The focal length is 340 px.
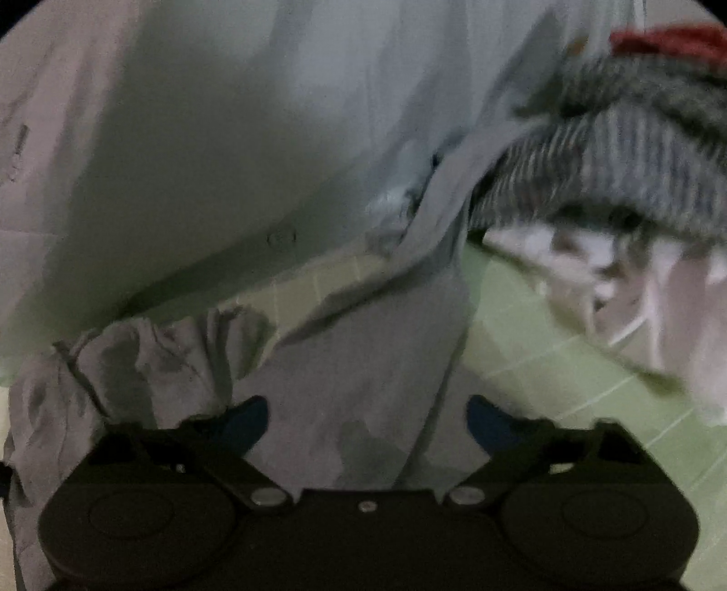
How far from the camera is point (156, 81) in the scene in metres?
0.147

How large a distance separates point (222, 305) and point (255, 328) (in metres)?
0.061

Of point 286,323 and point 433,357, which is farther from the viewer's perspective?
point 286,323

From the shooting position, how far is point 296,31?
0.532 ft

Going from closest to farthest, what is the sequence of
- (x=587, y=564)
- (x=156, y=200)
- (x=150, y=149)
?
(x=587, y=564) < (x=150, y=149) < (x=156, y=200)

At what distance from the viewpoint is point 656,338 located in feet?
0.458

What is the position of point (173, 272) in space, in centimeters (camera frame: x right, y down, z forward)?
(-18.1, -4.0, 27.2)

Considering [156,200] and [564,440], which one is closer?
[564,440]

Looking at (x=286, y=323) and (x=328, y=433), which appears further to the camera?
(x=286, y=323)

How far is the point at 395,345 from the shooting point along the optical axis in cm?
22.3

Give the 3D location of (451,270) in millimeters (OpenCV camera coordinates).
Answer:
(62, -35, 256)

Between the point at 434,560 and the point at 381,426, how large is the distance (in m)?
0.151

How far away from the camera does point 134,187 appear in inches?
7.70

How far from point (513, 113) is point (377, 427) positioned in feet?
1.059

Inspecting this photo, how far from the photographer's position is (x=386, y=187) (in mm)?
300

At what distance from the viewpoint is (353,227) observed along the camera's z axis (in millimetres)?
308

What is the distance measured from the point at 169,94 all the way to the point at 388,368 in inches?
9.32

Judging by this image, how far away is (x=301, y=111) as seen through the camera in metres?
0.211

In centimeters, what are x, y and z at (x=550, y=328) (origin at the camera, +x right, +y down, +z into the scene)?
(12.5, 0.8, 21.2)

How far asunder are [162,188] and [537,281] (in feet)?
0.978

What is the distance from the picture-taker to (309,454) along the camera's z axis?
184 millimetres

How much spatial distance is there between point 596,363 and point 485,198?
150 mm

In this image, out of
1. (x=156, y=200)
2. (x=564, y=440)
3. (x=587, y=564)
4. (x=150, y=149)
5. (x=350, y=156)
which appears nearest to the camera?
(x=587, y=564)
